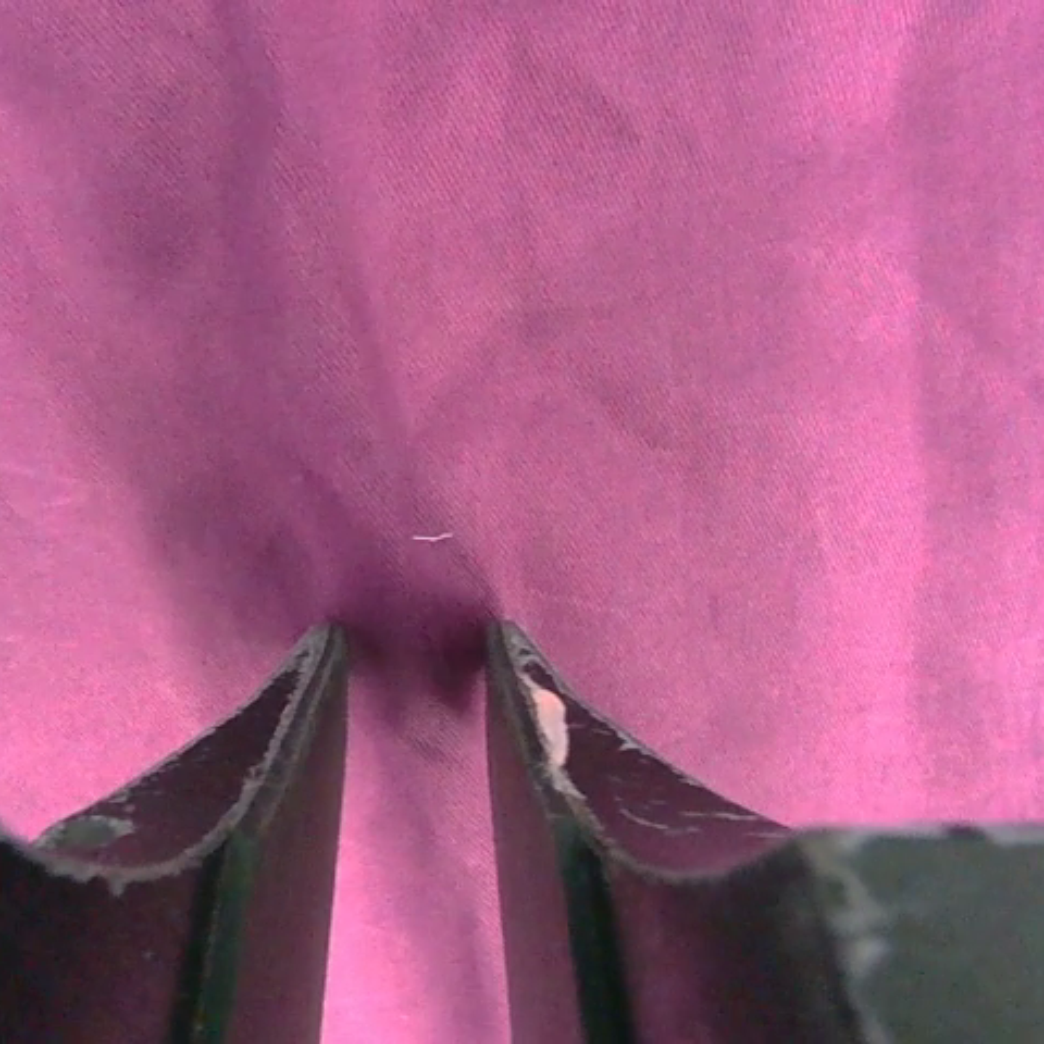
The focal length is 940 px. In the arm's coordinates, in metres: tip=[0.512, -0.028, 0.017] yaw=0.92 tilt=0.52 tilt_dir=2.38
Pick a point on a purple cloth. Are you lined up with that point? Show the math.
Purple cloth: at (48, 314)
Where the gripper would land: (413, 640)
Error right in the picture ≈ -0.048 m
Error up in the picture ≈ 0.054 m
Picture right, in the arm's axes = (cos(yaw), sin(yaw)) = (cos(0.92), sin(0.92)) = (0.606, 0.796)
Picture up, in the arm's axes = (-sin(yaw), cos(yaw)) = (-0.796, 0.606)
Move = error right × picture right + error up × picture up = -0.048 × (0.606, 0.796) + 0.054 × (-0.796, 0.606) = (-0.072, -0.005) m
Target = tip + move = (0.512, -0.028) + (-0.072, -0.005) = (0.440, -0.033) m
Distance to move = √((-0.072)² + (-0.005)²) = 0.072 m
Lined up (within 0.02 m)? 0.072 ≥ 0.02, so no
